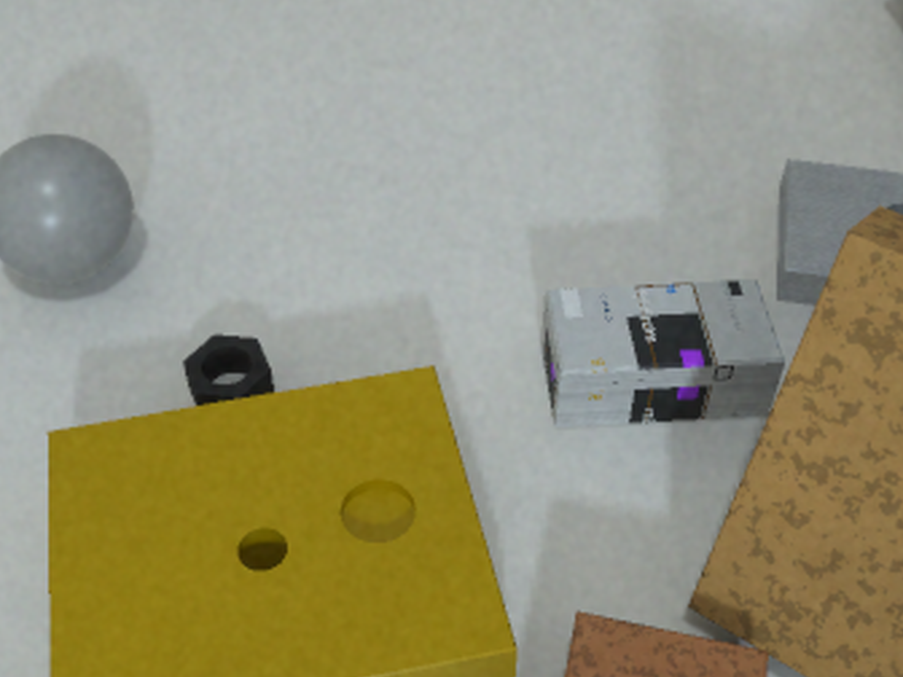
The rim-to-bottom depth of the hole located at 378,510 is 0.003 m.
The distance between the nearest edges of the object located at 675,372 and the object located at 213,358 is 0.068 m.
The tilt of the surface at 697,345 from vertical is 90°.
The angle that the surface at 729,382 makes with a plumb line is 0°.
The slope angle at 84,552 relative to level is 0°.
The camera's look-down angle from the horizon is 48°.
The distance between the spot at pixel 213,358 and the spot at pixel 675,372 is 0.113 m.
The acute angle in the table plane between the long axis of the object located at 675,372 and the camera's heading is 85°.
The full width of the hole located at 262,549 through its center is 0.010 m.
